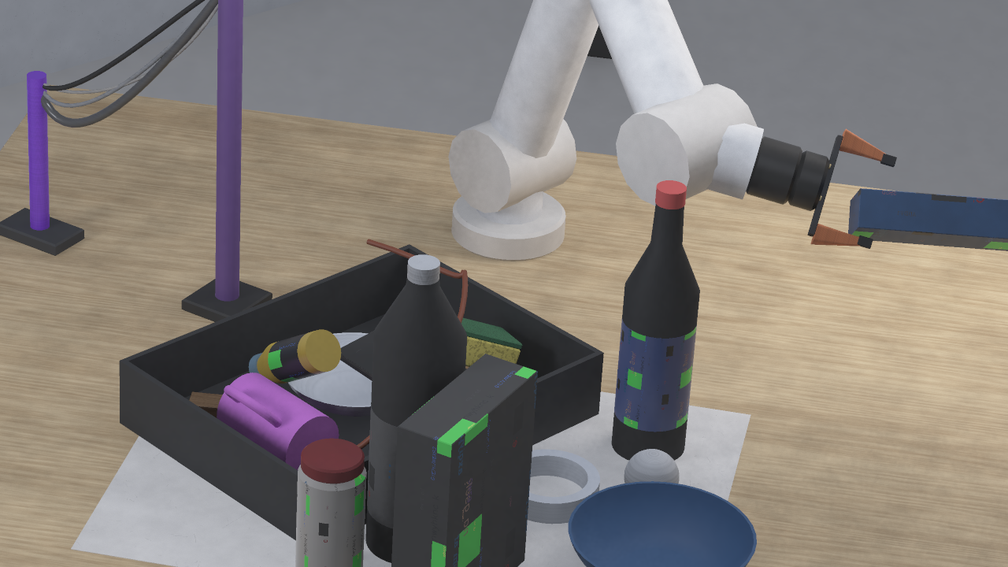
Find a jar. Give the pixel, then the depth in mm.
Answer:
(331,505), 2825 mm

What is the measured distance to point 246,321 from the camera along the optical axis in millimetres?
3217

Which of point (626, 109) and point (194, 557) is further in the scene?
point (626, 109)

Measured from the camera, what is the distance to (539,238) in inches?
137.46

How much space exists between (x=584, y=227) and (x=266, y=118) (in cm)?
46.0

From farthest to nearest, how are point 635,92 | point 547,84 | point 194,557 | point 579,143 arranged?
point 579,143
point 547,84
point 635,92
point 194,557

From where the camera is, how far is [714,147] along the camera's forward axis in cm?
308.8

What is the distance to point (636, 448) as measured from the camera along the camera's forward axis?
3.13 m

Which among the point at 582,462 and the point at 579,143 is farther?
the point at 579,143

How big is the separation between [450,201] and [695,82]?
55.7 centimetres

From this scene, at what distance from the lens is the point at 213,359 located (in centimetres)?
320.2

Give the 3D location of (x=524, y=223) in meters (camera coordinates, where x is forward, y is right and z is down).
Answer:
(3.507, 0.023, -0.069)

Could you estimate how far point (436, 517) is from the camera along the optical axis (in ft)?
9.15

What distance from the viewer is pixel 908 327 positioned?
341.5cm

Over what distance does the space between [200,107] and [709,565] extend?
44.33 inches

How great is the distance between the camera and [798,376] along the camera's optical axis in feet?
10.85

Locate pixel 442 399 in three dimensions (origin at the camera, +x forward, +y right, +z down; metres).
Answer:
(2.812, -0.057, 0.107)

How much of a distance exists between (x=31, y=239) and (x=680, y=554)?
2.970ft
